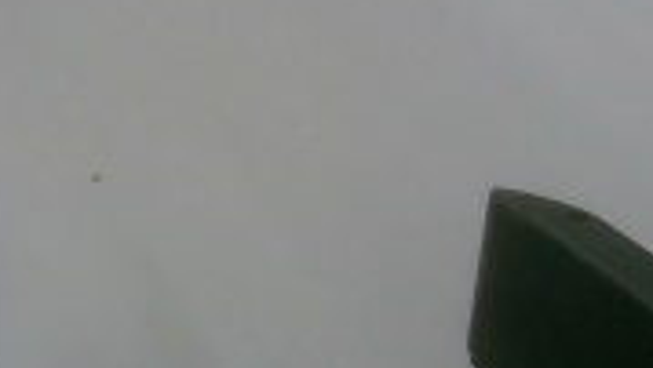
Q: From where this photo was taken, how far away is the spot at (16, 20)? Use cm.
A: 23.8 cm
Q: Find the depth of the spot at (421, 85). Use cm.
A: 26.5 cm
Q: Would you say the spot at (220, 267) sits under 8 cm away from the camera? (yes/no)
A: no
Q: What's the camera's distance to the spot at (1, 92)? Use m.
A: 0.218 m
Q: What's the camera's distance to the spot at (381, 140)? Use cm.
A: 24.5 cm
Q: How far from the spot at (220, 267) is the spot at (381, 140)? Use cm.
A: 6.9 cm
